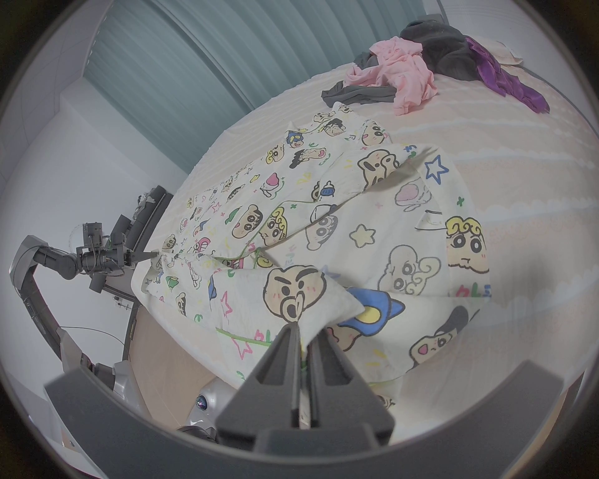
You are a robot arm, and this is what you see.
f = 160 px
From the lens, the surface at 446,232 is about 9.3 cm away.
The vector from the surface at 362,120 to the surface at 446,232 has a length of 21.5 cm.
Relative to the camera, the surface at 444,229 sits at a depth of 9.5 cm.
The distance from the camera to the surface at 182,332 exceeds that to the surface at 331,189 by 3.0 cm.
